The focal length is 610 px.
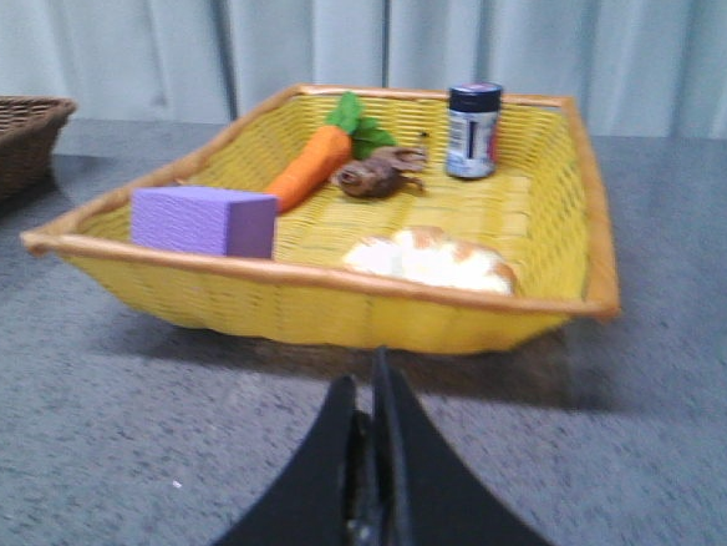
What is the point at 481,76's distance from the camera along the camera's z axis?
704mm

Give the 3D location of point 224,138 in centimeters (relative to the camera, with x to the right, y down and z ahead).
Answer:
(-11.5, -11.1, 50.2)

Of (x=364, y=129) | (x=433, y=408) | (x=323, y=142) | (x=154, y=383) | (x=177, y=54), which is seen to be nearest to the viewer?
(x=433, y=408)

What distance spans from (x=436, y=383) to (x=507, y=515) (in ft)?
0.833

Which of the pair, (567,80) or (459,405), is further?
(567,80)

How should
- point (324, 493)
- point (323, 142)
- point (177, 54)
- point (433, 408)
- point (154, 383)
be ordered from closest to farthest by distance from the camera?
point (324, 493)
point (433, 408)
point (154, 383)
point (323, 142)
point (177, 54)

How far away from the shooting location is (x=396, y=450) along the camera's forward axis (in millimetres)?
86

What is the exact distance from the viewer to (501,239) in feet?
1.492

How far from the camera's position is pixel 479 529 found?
0.222 ft

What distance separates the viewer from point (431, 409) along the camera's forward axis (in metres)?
0.305

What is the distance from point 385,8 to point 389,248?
0.446m

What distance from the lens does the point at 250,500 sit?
0.261 meters

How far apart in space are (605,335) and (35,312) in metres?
0.355

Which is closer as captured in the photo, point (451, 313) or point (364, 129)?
point (451, 313)

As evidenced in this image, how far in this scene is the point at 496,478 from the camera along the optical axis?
26.6cm

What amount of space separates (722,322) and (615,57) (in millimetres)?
405

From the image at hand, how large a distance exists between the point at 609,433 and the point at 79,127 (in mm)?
740

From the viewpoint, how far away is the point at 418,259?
0.326 m

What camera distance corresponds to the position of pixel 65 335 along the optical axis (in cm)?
37.2

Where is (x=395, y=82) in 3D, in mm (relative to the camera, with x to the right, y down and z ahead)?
(37, -223, 711)

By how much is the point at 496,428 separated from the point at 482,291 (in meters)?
0.069

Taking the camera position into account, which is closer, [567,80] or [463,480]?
[463,480]

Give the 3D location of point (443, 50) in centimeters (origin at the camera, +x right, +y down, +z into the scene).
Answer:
(9.2, -25.5, 69.3)
